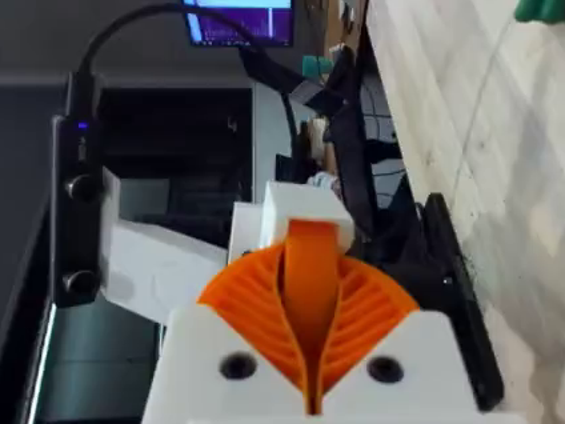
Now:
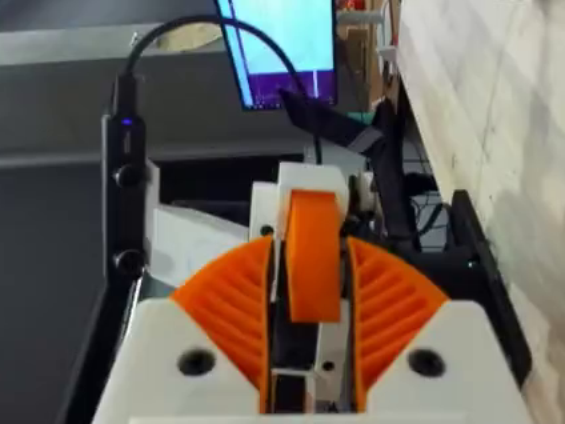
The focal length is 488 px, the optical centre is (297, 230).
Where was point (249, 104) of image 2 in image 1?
[198, 40]
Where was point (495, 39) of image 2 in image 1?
[493, 47]
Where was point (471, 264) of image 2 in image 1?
[446, 281]
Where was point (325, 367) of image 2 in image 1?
hidden
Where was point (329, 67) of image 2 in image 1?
[286, 6]
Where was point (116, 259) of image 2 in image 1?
[67, 281]
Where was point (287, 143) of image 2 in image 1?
[234, 77]
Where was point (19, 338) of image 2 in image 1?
out of view
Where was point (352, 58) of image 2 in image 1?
out of view
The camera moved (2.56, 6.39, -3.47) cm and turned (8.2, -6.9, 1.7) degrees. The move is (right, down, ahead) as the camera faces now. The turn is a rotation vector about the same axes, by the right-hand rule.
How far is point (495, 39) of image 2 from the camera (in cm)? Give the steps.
In image 1: (493, 47)
Lens distortion: small
With the camera's turn undone = (493, 47) rotated by (-8.2, 6.9, -1.7) degrees = (550, 109)
Parallax in y = 109 - 39 = 70 px
Pixels from centre = 109 - 230 = -121 px
Depth = (focal length · move down - pixels from centre · move ahead) / parallax = (488 · 6.39 - (-121) · (-3.47)) / 70 = (3118.32 - 419.87) / 70 = 2698.45 / 70 = 38.5 cm
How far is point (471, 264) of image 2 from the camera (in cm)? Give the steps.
In image 1: (446, 281)
Lens distortion: small
With the camera's turn undone = (446, 281) rotated by (-8.2, 6.9, -1.7) degrees = (521, 352)
Parallax in y = 352 - 264 = 88 px
Pixels from centre = 352 - 230 = 122 px
Depth = (focal length · move down - pixels from centre · move ahead) / parallax = (488 · 6.39 - 122 · (-3.47)) / 88 = (3118.32 - (-423.34)) / 88 = 3541.66 / 88 = 40.2 cm
